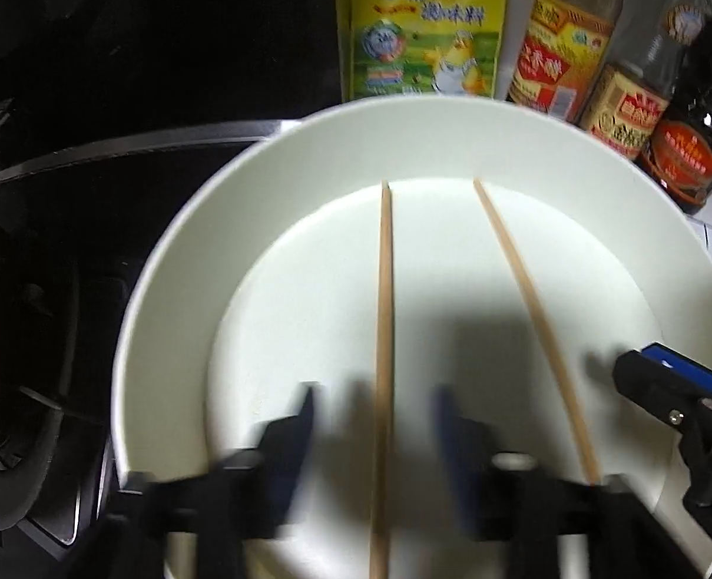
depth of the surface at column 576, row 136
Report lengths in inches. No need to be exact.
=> It's roughly 6 in from the lens.
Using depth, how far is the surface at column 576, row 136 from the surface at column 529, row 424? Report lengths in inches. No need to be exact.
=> Somewhere around 6 in.
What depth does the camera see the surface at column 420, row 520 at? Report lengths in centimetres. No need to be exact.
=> Depth: 13 cm.
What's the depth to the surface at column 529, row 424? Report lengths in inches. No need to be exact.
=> I'd estimate 6 in.
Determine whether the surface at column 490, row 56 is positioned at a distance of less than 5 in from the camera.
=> No
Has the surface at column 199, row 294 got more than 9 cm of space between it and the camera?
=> Yes
